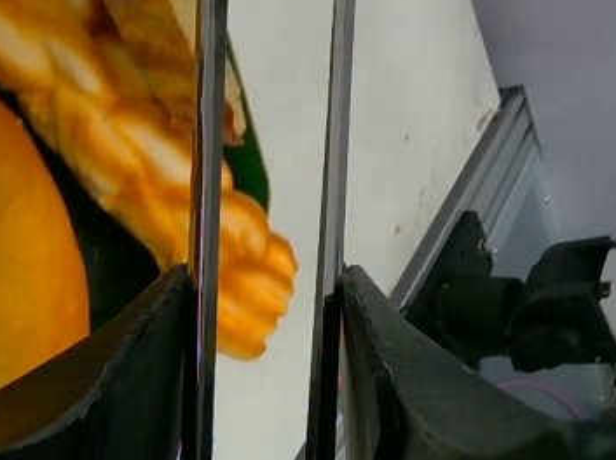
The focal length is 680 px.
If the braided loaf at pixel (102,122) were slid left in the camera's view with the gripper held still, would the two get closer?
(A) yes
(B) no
(B) no
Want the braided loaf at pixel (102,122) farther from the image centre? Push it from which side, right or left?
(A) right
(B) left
(A) right
